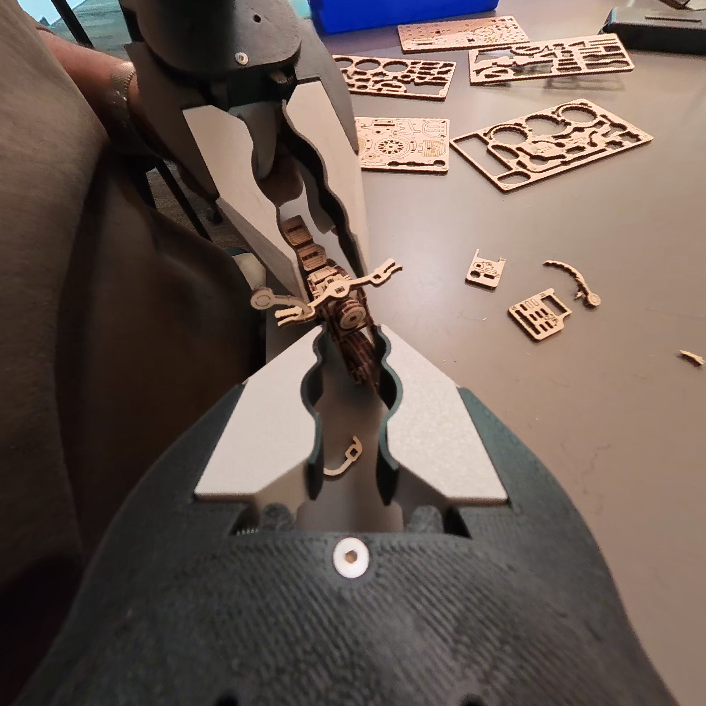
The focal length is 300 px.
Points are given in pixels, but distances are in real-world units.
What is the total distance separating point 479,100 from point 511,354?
32.1cm

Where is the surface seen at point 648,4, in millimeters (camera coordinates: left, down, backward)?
(-435, -512, -435)

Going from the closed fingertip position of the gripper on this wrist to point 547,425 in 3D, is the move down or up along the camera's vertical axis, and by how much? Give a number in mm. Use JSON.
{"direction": "down", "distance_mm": 54}

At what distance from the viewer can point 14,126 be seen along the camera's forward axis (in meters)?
0.115

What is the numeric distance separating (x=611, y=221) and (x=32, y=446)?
0.364m

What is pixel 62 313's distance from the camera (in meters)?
0.129

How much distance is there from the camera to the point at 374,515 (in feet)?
0.482

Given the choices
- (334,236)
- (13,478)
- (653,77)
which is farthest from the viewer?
(653,77)

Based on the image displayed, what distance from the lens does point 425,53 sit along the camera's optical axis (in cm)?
39.4

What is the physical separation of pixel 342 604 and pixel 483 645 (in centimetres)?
2.0

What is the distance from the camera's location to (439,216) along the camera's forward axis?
0.246 m

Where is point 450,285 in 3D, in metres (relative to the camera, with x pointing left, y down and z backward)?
(-0.070, -0.049, -0.212)

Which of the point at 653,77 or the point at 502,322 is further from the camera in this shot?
the point at 653,77

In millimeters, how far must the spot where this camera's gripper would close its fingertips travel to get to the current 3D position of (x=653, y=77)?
485

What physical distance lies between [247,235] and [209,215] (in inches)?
54.44

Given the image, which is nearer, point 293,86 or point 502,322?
point 293,86

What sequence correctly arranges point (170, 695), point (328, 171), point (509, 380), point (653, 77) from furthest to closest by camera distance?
point (653, 77)
point (509, 380)
point (328, 171)
point (170, 695)

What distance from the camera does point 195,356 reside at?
0.180m

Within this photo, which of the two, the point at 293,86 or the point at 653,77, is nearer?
the point at 293,86

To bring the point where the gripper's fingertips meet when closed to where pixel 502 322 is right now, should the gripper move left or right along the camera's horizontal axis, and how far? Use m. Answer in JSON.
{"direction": "right", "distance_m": 0.099}

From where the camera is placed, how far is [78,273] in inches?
5.61

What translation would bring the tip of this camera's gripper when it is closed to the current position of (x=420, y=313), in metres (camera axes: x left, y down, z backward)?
(-0.046, -0.013, -0.050)

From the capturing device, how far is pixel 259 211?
13.9 cm

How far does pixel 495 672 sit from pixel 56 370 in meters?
0.164

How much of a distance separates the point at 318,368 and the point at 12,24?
0.679 feet

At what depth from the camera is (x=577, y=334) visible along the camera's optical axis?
18.8 centimetres

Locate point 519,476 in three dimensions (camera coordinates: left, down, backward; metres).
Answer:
(-0.038, 0.028, -0.067)
